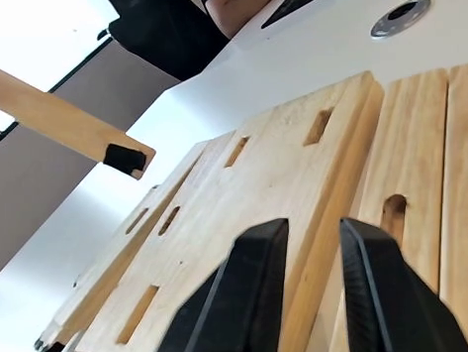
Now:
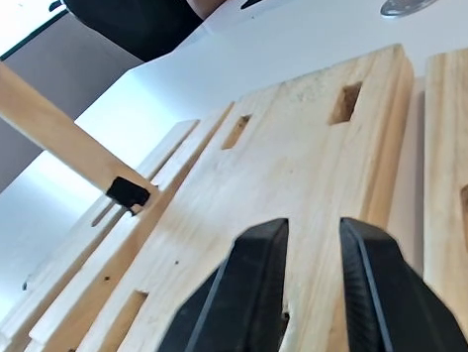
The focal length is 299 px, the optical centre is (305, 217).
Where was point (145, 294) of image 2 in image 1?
[157, 288]
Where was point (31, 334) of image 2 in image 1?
[77, 322]
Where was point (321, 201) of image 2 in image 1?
[286, 211]
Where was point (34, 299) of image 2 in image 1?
[80, 294]
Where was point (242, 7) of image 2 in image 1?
[263, 26]
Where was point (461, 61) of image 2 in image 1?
[411, 87]
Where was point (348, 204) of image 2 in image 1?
[304, 214]
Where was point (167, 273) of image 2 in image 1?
[174, 270]
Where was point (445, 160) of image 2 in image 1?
[380, 176]
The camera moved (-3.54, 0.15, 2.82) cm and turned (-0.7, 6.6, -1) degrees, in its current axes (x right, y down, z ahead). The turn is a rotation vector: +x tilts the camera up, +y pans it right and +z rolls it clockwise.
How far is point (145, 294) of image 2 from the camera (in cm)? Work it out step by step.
Match in image 1: (157, 288)
Lens distortion: small
Without the rotation = (157, 288) rotated by (0.7, -6.6, 1) degrees = (111, 286)
Parallax in x = 111 − 145 = -34 px
Pixels from centre = 111 − 305 = -194 px
Depth = (focal length × move right − pixels from centre × move ahead) ÷ parallax = (299 × (-3.54) − (-194) × 2.82) ÷ (-34) = (-1058.46 − (-547.08)) ÷ (-34) = -511.38 ÷ (-34) = 15.0 cm
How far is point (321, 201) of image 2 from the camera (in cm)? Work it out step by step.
Match in image 1: (286, 211)
Lens distortion: small
Without the rotation = (286, 211) rotated by (0.7, -6.6, 1) degrees = (251, 207)
Parallax in x = 251 − 321 = -70 px
Pixels from centre = 251 − 305 = -54 px
Depth = (focal length × move right − pixels from centre × move ahead) ÷ parallax = (299 × (-3.54) − (-54) × 2.82) ÷ (-70) = (-1058.46 − (-152.28)) ÷ (-70) = -906.18 ÷ (-70) = 12.9 cm
